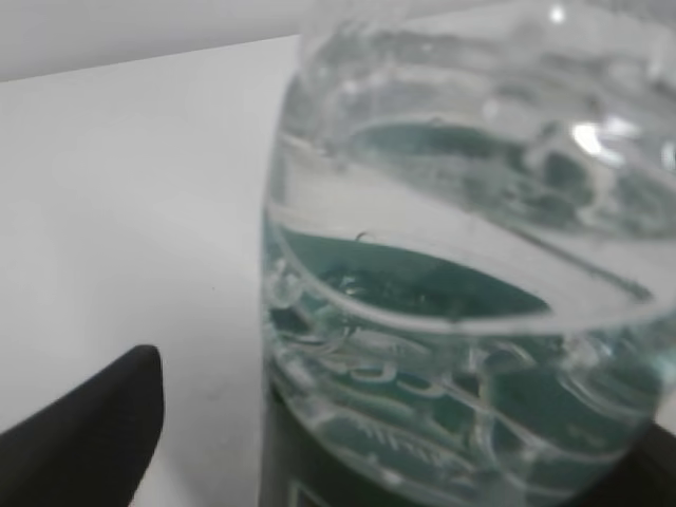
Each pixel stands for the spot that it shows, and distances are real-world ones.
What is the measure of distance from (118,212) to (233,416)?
0.099 metres

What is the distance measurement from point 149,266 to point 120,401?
0.269 ft

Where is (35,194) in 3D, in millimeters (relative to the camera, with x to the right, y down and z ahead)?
(-116, -17, 198)

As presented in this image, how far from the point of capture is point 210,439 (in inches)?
5.25

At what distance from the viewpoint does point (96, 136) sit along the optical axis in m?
0.237

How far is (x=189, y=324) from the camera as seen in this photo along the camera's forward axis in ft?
0.529

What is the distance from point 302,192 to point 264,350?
0.089 metres

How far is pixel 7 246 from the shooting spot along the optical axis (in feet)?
0.573

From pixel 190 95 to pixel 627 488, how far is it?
0.270 metres

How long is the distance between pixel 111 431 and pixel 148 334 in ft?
0.192

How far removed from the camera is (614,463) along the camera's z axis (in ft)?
0.299

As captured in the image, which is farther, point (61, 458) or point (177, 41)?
point (177, 41)

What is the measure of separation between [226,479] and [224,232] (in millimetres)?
96

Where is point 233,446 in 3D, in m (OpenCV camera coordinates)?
(-0.027, 0.053, 0.133)

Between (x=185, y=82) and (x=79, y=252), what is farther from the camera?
(x=185, y=82)

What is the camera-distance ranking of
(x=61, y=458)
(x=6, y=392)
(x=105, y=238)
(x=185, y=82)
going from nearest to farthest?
1. (x=61, y=458)
2. (x=6, y=392)
3. (x=105, y=238)
4. (x=185, y=82)

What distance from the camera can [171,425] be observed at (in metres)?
0.135

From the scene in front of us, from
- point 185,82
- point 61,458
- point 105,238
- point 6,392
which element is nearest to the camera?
point 61,458

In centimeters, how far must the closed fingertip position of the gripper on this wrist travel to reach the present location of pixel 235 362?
4.7

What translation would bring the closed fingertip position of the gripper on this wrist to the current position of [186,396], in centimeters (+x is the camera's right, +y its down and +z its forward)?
(-4.4, 1.1, 2.2)

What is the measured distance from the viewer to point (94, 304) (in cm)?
16.1

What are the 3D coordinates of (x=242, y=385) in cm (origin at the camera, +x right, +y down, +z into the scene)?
(-2.8, 4.1, 14.7)

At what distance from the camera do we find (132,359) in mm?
108

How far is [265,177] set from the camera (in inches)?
9.30

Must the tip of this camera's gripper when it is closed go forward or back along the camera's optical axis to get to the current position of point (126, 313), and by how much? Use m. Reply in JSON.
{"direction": "forward", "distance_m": 0.041}

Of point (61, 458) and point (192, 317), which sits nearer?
point (61, 458)
